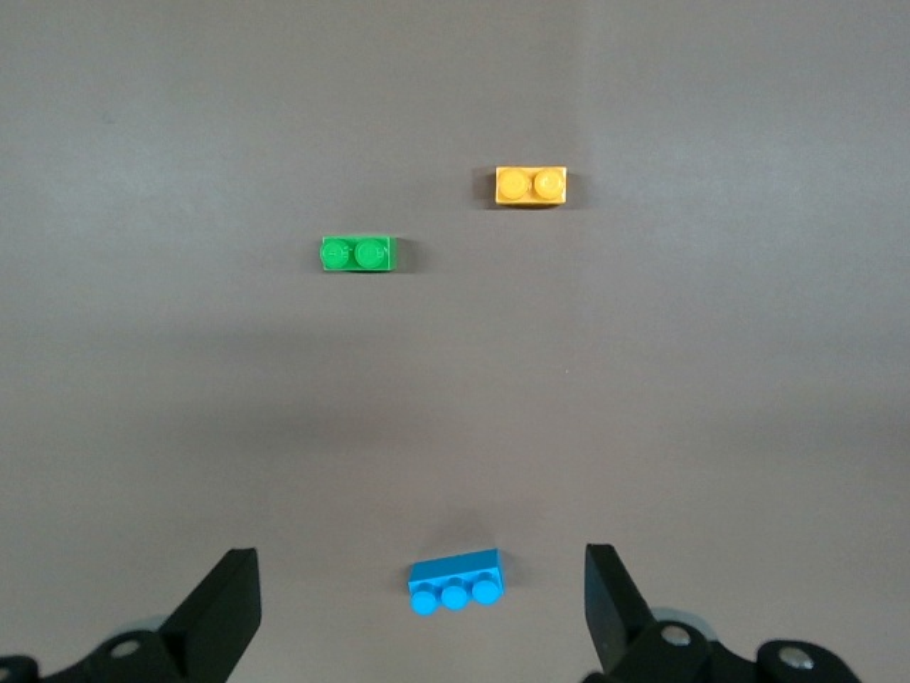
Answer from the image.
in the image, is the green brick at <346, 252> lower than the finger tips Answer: no
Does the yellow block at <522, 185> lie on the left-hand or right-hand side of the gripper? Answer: right
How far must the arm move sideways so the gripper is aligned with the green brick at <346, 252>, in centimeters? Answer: left: 9.1
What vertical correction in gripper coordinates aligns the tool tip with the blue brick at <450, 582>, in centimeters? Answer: down: 20.7
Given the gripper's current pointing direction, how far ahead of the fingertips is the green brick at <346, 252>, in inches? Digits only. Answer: 13.3
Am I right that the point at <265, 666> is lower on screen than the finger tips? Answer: yes
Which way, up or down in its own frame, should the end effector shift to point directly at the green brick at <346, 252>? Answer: up
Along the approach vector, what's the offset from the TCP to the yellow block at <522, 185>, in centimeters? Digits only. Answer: 33.8
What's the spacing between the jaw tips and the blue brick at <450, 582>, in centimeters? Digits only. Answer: 42.4
